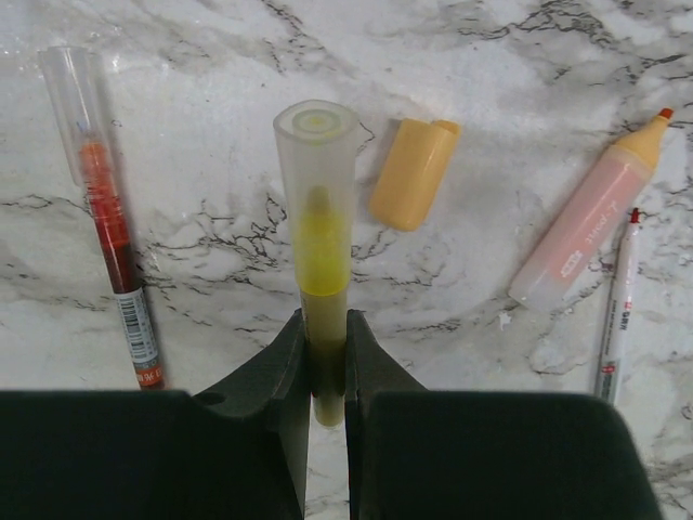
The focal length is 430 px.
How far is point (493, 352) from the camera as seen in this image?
21.0 centimetres

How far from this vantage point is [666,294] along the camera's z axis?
221 millimetres

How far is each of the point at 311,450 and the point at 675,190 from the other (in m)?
0.217

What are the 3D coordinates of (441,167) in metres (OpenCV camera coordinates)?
(0.034, -0.036, 0.158)

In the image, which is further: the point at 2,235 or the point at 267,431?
the point at 2,235

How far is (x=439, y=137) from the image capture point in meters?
0.153

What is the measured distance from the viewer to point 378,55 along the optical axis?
0.520 ft

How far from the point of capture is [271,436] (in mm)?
62

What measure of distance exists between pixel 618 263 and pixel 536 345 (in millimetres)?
56

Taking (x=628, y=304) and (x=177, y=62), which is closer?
(x=177, y=62)

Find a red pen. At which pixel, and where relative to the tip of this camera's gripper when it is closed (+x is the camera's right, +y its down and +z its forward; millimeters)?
(109, 217), offset (-79, -36, 2)

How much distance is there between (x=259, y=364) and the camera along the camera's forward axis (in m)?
0.094

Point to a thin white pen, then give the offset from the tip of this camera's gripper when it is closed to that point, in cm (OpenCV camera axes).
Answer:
(617, 314), offset (14.3, 0.6, 6.5)

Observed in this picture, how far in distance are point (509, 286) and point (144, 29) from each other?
18.0 cm

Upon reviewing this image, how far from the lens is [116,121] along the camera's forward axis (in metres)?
0.149

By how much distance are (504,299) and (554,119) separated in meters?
0.083

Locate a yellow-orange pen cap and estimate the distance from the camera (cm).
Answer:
[414, 172], 15.7 cm

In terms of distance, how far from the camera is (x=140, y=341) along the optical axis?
0.542ft

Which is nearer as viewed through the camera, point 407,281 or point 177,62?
point 177,62

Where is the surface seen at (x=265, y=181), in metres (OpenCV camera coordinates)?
(-0.033, -0.033, 0.165)

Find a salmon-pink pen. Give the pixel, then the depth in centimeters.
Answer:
[590, 217], 18.2 centimeters

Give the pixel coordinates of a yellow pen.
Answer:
[316,217]
